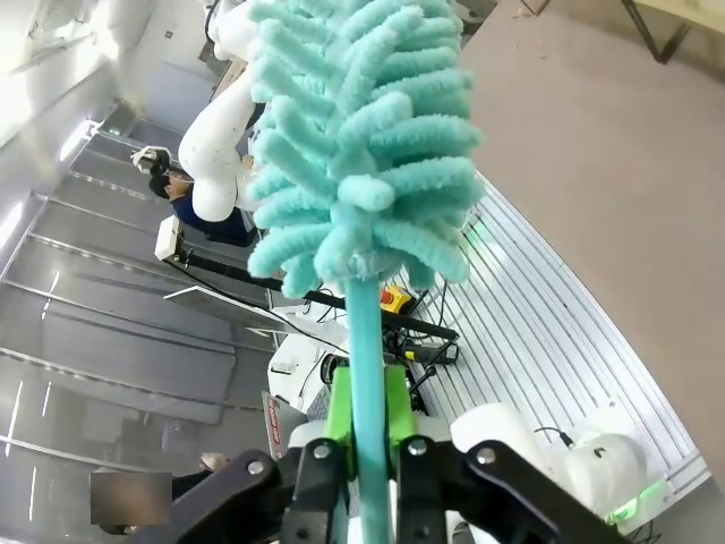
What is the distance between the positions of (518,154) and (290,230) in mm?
796

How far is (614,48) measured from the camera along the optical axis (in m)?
0.61

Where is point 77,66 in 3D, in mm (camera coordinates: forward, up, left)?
(3322, 2374, 3249)

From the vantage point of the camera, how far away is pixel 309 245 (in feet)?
0.34

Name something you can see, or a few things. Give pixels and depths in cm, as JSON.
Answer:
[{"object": "teal duster", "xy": [360, 149], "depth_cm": 9.7}]

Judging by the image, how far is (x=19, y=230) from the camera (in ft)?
9.70

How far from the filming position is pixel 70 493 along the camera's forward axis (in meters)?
2.19

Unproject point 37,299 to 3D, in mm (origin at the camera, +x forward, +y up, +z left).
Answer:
(2810, -186, 2933)

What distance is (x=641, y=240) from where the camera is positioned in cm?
53.4

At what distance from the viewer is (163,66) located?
5.32 metres

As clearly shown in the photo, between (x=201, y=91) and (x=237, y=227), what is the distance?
163.34 inches

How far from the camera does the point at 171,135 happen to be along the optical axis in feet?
18.77

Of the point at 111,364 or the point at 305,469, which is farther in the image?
the point at 111,364

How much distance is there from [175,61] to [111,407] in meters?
5.20

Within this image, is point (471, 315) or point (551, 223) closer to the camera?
point (551, 223)

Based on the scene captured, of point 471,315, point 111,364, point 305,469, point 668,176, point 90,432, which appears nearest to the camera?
point 305,469

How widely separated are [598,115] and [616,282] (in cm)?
32.3

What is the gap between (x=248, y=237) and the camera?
3.07 metres
